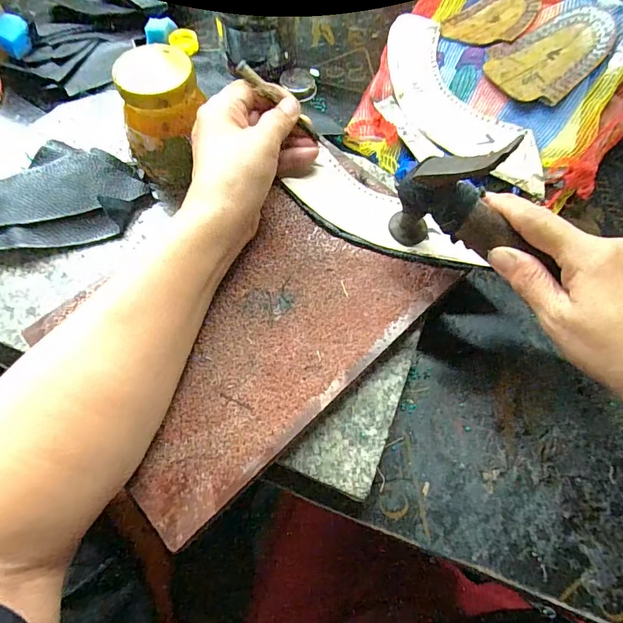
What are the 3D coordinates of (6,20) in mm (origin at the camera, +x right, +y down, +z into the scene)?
(-316, -301, 444)

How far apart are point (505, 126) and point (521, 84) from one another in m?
0.042

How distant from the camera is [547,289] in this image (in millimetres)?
231

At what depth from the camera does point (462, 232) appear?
0.266 meters

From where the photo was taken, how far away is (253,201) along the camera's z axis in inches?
11.03

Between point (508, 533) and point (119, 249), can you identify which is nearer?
point (508, 533)

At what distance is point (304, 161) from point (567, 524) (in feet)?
1.044

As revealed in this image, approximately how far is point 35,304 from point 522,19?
20.73 inches

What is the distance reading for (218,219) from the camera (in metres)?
0.261

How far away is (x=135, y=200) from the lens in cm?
35.7

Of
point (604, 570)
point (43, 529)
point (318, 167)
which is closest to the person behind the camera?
point (43, 529)

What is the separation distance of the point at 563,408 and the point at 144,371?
28.8 centimetres

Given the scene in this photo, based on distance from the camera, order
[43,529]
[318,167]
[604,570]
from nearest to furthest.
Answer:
[43,529] < [604,570] < [318,167]

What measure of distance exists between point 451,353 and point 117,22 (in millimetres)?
491

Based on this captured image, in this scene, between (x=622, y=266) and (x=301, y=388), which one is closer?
(x=622, y=266)

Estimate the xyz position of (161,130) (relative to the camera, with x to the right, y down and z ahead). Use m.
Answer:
(-0.109, -0.132, 0.309)

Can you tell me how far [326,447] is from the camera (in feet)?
0.902

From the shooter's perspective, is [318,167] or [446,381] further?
[318,167]

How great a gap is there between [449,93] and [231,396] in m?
0.352

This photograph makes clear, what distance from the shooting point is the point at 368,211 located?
1.070ft

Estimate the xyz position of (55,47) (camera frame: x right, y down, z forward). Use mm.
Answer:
(-270, -279, 452)

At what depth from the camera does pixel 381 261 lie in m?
0.312

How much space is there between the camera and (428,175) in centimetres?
24.8
